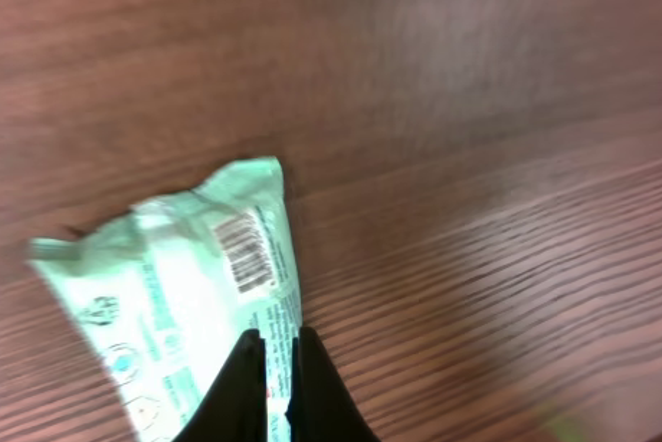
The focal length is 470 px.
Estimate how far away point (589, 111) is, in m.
0.213
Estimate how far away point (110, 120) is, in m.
0.154
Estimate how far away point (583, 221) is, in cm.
23.2
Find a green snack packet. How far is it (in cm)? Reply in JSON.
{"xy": [176, 280], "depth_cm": 15.1}
